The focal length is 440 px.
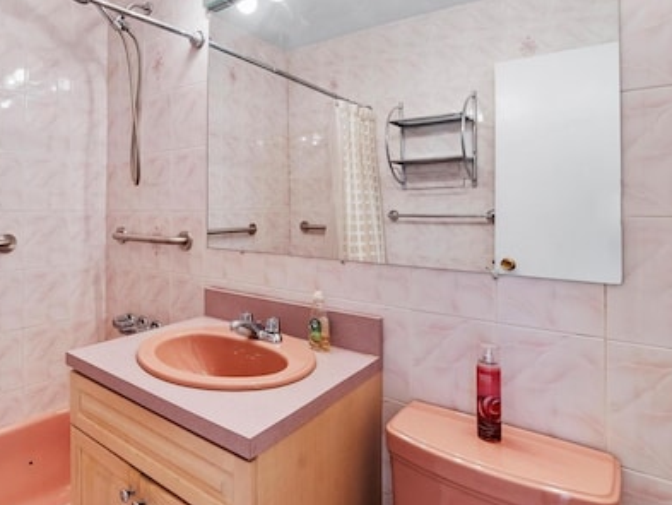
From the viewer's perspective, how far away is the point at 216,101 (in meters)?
1.41

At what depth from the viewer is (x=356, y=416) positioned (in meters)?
1.02

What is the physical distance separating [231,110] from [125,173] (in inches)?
23.9

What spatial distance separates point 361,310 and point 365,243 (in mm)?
171

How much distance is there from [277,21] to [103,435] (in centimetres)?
125

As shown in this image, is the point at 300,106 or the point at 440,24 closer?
the point at 440,24

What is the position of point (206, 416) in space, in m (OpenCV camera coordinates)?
(-0.23, 0.29, 0.76)

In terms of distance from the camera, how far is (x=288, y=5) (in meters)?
1.28

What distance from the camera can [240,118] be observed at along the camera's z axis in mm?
1393

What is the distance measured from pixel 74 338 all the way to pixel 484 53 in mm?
1752

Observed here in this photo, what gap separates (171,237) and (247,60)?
667 millimetres

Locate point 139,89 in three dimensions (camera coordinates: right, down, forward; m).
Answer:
(-0.76, -0.63, 1.54)

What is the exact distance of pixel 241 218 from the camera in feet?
4.55

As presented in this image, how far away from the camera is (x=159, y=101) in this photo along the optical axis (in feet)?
5.01

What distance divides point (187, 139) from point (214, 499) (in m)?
1.13

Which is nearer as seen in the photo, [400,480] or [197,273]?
[400,480]

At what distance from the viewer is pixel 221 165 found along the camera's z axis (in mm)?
1423

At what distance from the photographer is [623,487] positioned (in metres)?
0.92

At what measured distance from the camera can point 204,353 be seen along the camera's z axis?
1212mm

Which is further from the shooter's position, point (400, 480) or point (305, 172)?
point (305, 172)

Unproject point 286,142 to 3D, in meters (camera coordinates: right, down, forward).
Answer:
(-0.16, -0.34, 1.30)

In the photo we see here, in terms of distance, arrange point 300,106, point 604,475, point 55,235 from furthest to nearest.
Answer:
point 55,235 > point 300,106 > point 604,475

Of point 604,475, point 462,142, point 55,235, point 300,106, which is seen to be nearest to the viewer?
point 604,475
